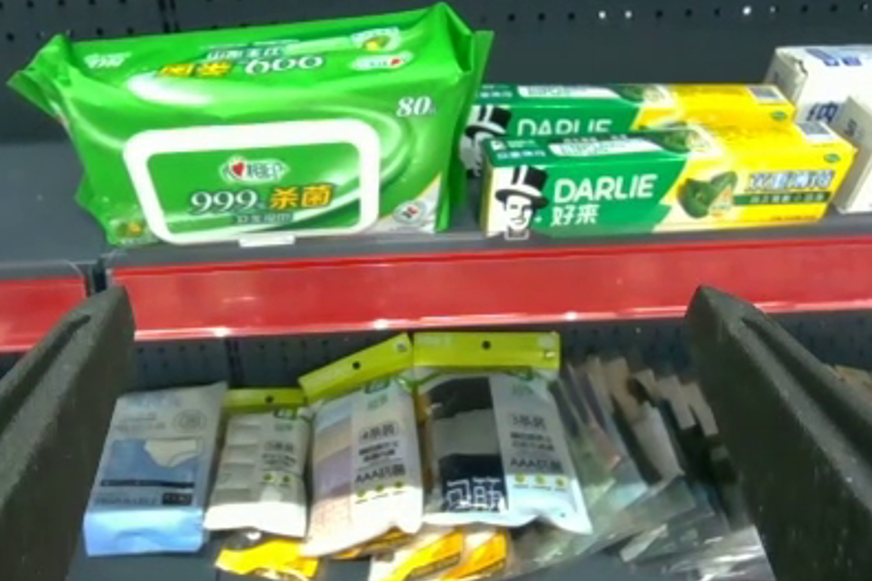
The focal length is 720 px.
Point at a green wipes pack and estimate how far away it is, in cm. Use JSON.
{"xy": [267, 130], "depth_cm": 32.3}
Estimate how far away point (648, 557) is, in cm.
78.7
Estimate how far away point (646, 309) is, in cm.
41.8
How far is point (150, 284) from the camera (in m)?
0.385
